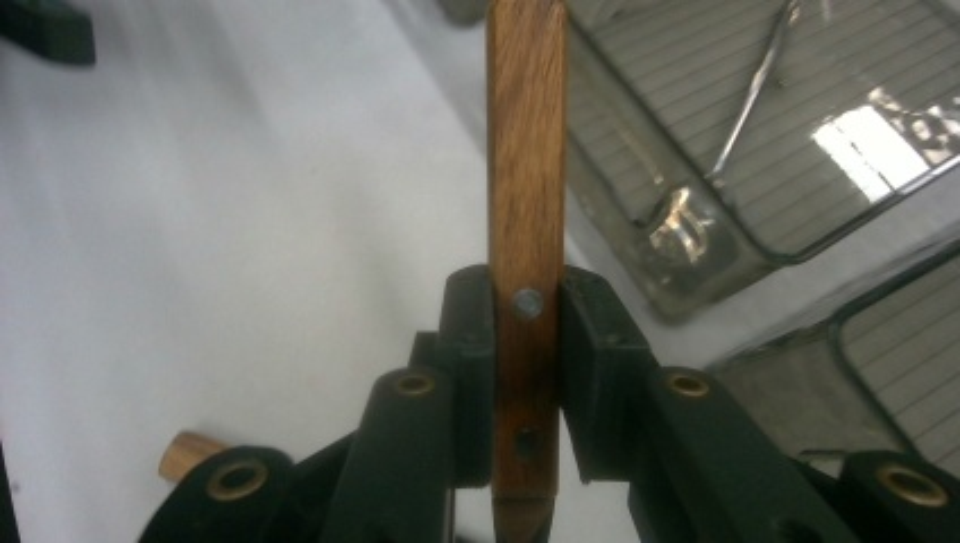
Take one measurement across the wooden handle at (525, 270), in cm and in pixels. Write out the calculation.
Actual size: about 1.2 cm
Opposite edges: (492, 270), (562, 270)
Size in pixels = 562 - 492 = 70 px
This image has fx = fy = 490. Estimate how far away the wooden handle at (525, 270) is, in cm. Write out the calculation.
Depth = focal length * actual size / size in pixels = 490 * 1.2 / 70 = 8.4 cm
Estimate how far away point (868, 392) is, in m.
0.12
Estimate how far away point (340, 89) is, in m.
0.24
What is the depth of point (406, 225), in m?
0.22
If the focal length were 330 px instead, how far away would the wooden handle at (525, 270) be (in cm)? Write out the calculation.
Depth = focal length * actual size / size in pixels = 330 * 1.2 / 70 = 5.7 cm
